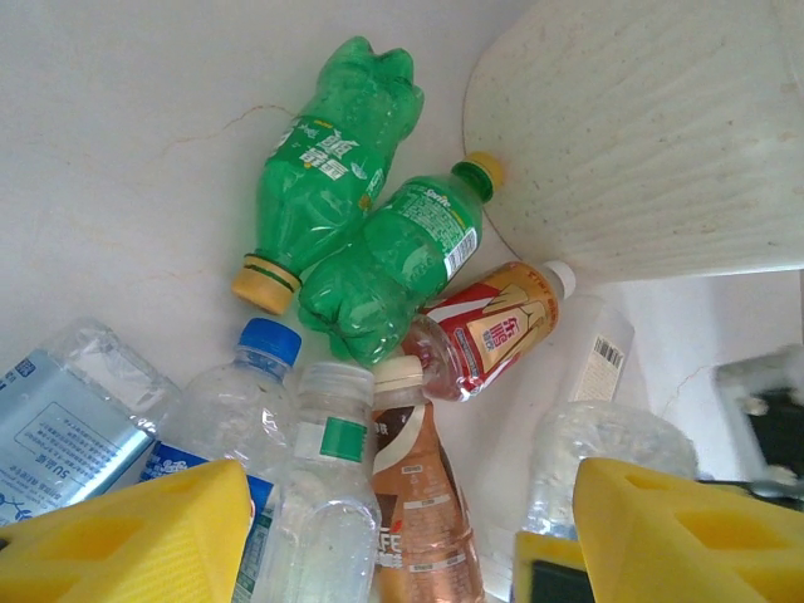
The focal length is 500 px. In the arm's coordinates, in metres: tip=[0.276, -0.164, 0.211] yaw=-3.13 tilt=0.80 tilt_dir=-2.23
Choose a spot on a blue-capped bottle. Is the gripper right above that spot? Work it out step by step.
Blue-capped bottle: at (235, 413)
Where the gripper would land: (229, 424)
Error right in the picture: about 0.003 m
Error up in the picture: about 0.004 m
Picture right, in the arm's axes = (cos(yaw), sin(yaw)) = (cos(-3.13), sin(-3.13)) = (-1.000, -0.012)
Picture up, in the arm's axes = (-sin(yaw), cos(yaw)) = (0.012, -1.000)
Move = error right * picture right + error up * picture up = 0.003 * (-1.000, -0.012) + 0.004 * (0.012, -1.000) = (-0.003, -0.004) m
Goal = tip + move = (0.276, -0.164) + (-0.003, -0.004) = (0.273, -0.168) m
Distance to move = sqrt((-0.003)^2 + (-0.004)^2) = 0.005 m
Lined up (within 0.02 m)? 0.005 < 0.02, so yes
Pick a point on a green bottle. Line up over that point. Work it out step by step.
Green bottle: at (322, 181)
Where the gripper would land: (229, 424)
Error right in the picture: about 0.037 m
Error up in the picture: about 0.116 m
Picture right, in the arm's axes = (cos(yaw), sin(yaw)) = (cos(-3.13), sin(-3.13)) = (-1.000, -0.012)
Picture up, in the arm's axes = (-sin(yaw), cos(yaw)) = (0.012, -1.000)
Move = error right * picture right + error up * picture up = 0.037 * (-1.000, -0.012) + 0.116 * (0.012, -1.000) = (-0.036, -0.116) m
Goal = tip + move = (0.276, -0.164) + (-0.036, -0.116) = (0.240, -0.280) m
Distance to move = sqrt((-0.036)^2 + (-0.116)^2) = 0.121 m
Lined up before moving (within 0.02 m)? 0.121 >= 0.02, so no
